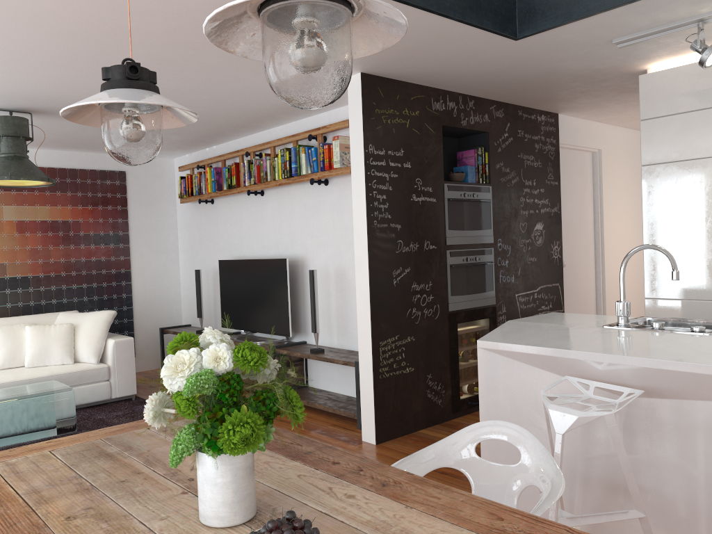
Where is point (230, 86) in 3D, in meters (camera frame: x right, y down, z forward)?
(-0.88, -1.26, 4.32)

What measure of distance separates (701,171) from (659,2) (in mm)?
1332

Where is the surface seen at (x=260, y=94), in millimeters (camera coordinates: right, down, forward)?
(-711, -1279, 4584)

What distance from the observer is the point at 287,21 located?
1.06 meters

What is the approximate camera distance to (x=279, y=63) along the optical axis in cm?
107

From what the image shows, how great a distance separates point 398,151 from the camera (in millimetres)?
4332

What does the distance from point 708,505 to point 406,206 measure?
8.65 feet

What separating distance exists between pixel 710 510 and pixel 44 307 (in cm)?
624

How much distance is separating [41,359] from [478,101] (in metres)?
4.32

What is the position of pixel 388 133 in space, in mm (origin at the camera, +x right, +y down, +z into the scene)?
(224, -921, 4263)

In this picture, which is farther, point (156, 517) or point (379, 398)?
point (379, 398)

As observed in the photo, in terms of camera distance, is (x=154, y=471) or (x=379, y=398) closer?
(x=154, y=471)

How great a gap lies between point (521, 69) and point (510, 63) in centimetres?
20

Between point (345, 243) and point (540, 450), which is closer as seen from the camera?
point (540, 450)

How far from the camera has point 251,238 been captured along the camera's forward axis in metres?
6.24

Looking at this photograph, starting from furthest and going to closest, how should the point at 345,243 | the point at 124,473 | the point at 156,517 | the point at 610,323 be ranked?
the point at 345,243 → the point at 610,323 → the point at 124,473 → the point at 156,517

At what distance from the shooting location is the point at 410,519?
1.38 metres

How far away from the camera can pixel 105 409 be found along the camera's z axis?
17.6 feet

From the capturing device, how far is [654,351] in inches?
97.4

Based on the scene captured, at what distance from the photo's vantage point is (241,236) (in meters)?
6.38

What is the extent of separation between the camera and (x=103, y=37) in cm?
326

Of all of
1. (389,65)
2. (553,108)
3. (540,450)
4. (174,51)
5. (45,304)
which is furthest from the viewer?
(45,304)

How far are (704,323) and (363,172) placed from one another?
2196 millimetres
